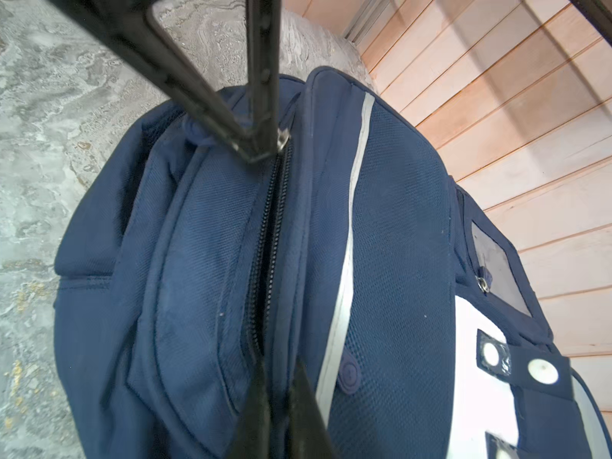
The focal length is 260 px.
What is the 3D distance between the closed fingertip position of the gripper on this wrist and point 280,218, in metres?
0.054

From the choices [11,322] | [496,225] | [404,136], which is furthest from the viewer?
[496,225]

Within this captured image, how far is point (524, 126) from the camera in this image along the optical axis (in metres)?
0.443

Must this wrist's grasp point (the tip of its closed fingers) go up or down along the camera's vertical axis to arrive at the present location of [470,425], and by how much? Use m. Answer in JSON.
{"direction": "down", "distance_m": 0.057}

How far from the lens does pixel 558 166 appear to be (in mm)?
420

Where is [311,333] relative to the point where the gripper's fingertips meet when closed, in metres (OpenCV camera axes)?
(0.014, -0.009, 0.012)

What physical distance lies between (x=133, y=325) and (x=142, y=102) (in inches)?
9.12

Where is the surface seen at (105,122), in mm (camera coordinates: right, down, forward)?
(-179, -90, 208)

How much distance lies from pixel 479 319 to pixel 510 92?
0.420 metres

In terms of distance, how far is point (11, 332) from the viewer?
13.1cm

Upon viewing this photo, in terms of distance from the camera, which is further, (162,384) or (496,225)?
(496,225)

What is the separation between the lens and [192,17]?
1.081 ft

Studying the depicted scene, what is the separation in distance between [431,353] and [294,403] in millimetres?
107

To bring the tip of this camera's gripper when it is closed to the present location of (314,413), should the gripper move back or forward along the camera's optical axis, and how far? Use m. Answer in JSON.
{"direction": "back", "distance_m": 0.026}

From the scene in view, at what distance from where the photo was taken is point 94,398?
0.092 m

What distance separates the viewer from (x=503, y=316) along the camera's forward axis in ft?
0.711

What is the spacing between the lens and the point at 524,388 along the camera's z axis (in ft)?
0.642

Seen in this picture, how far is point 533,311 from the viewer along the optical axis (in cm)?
24.8

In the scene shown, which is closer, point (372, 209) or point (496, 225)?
point (372, 209)

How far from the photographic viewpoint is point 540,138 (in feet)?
1.417

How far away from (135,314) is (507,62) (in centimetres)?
60.5

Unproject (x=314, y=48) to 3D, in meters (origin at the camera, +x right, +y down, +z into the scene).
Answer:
(0.013, -0.332, 0.499)

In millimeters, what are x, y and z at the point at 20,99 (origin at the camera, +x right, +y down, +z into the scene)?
(-225, -96, 175)

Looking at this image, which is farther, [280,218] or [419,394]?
[419,394]

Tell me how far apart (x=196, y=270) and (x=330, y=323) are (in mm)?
59

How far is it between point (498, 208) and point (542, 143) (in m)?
0.104

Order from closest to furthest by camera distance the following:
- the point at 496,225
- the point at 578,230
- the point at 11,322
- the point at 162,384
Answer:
1. the point at 162,384
2. the point at 11,322
3. the point at 578,230
4. the point at 496,225
